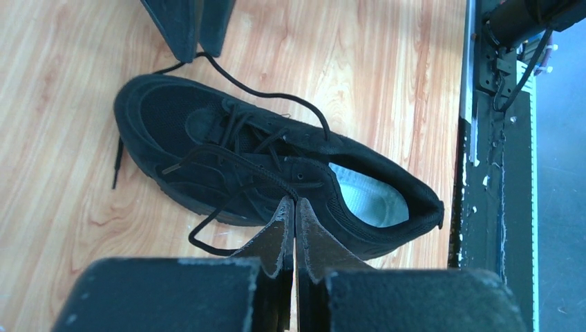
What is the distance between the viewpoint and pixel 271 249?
85 millimetres

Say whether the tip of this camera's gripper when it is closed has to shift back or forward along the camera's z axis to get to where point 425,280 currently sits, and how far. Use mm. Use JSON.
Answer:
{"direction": "back", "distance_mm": 116}

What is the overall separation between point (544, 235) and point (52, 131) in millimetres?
583

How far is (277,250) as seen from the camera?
0.084m

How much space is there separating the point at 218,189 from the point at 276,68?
16.3 cm

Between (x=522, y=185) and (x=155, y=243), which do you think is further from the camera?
(x=522, y=185)

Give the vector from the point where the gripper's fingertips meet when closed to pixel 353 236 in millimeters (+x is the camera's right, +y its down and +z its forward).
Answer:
(43, 34, 78)

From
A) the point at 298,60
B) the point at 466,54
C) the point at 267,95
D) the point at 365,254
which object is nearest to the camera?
the point at 365,254

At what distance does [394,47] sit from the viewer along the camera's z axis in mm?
383

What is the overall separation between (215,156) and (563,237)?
489mm

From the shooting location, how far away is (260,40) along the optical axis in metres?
0.327

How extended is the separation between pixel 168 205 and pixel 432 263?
0.970 feet

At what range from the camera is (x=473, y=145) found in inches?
15.67

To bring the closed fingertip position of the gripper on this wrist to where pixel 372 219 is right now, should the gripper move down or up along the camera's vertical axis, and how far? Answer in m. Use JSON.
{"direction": "down", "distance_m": 0.029}

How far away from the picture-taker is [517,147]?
41.8cm

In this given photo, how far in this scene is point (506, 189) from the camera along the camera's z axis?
399 mm

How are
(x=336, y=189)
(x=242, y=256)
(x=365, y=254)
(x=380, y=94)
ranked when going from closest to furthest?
(x=242, y=256), (x=336, y=189), (x=365, y=254), (x=380, y=94)

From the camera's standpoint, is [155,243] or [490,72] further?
[490,72]

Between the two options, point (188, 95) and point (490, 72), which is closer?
point (188, 95)

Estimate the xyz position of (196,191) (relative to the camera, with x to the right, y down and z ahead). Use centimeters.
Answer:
(-8.1, 1.8, 23.6)

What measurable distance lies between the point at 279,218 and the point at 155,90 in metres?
0.170

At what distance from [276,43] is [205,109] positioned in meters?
0.150

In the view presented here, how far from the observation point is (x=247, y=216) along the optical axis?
0.796 ft

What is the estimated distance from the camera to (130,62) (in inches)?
11.12

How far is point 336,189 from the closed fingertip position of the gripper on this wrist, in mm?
66

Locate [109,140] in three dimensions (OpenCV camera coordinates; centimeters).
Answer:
(-17.0, -2.6, 26.6)

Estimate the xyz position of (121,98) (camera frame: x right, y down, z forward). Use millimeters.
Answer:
(-131, -52, 220)
